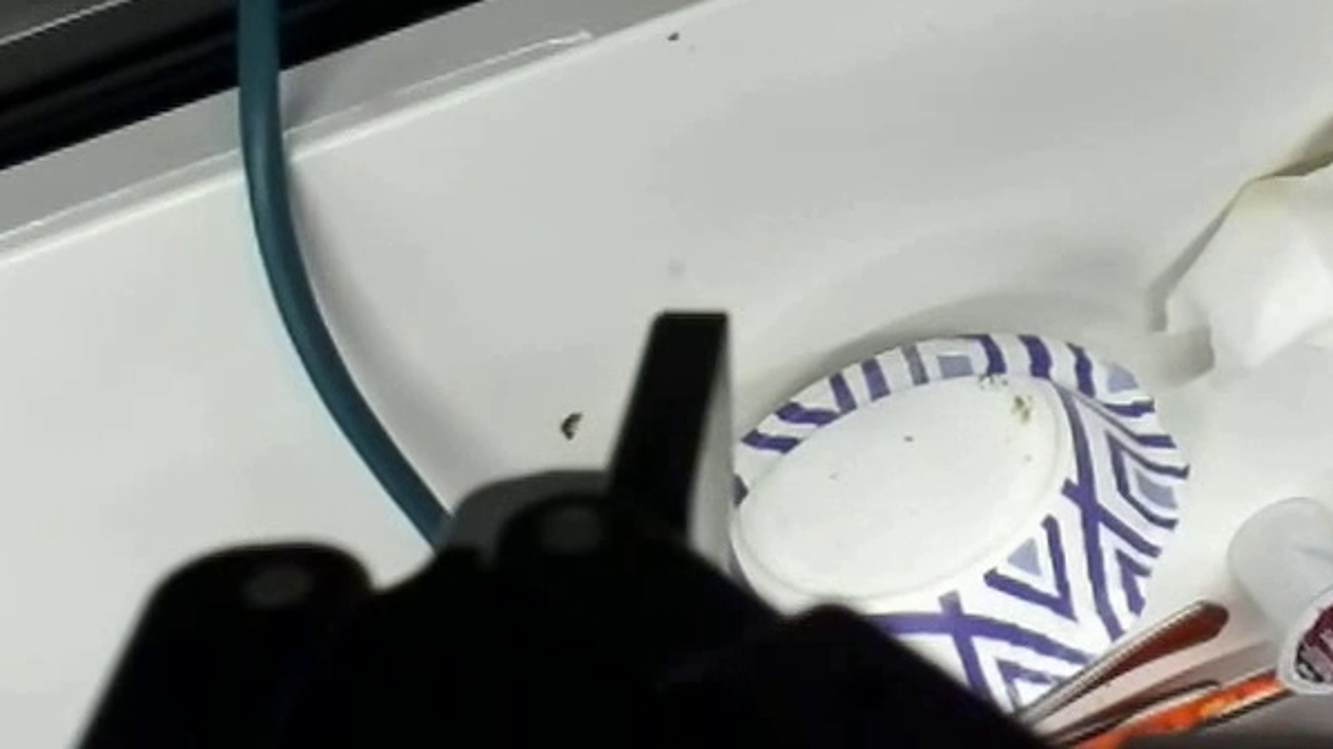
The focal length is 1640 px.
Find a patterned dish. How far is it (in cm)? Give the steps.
Pixel: (961, 482)
Edge pixels: (781, 408), (1148, 577)
Size in pixels = √((1148 - 781)² + (577 - 408)²) = 404 px
Real size ≈ 12.3 cm
Distance from the camera = focal length × real size / size in pixels = 1640 × 12.3 / 404 = 49.9 cm
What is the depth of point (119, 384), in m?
0.392
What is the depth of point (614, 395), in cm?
43.5
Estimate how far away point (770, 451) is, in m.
0.462
